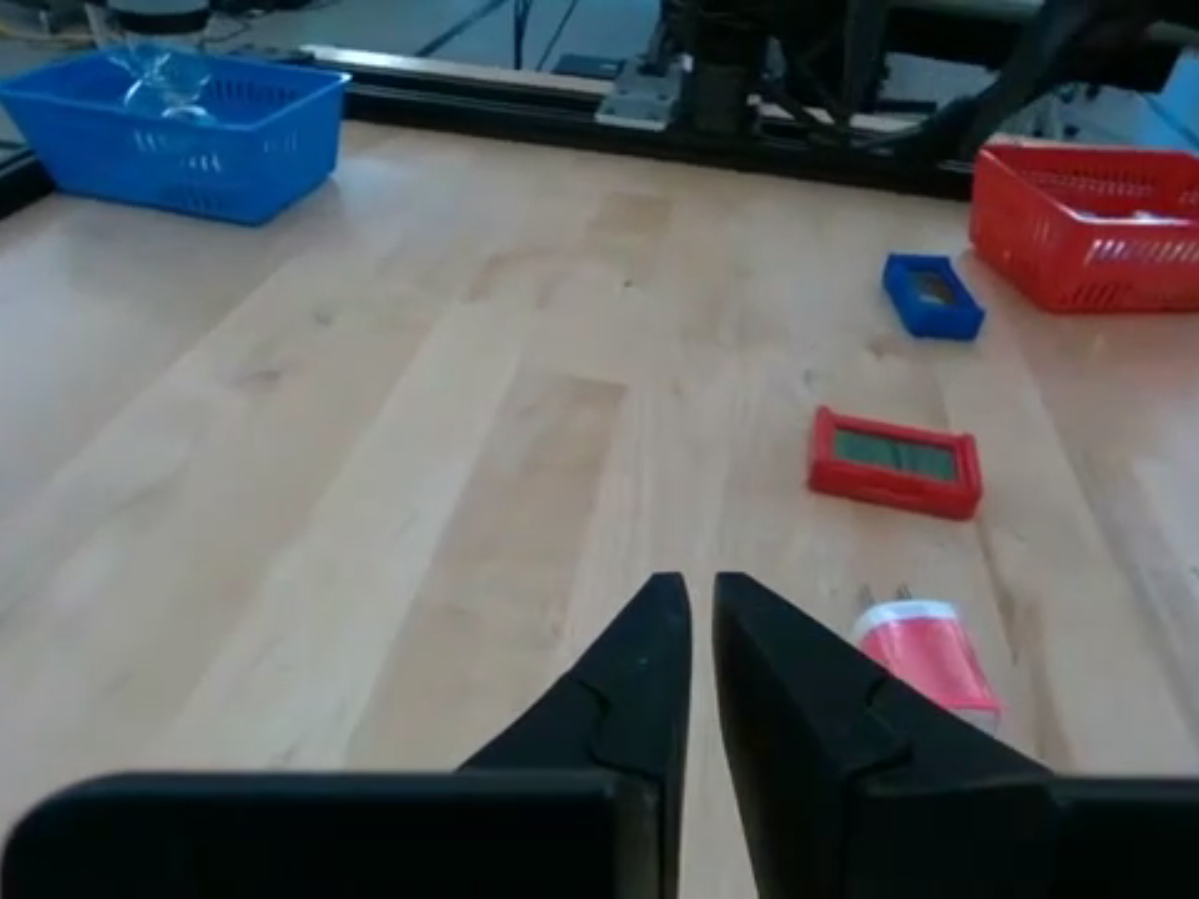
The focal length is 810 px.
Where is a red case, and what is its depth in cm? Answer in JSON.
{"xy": [845, 478], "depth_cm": 30.0}
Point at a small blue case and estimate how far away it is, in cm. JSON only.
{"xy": [940, 320], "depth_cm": 39.8}
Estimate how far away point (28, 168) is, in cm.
43.7
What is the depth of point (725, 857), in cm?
19.7
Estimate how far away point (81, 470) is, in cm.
28.4
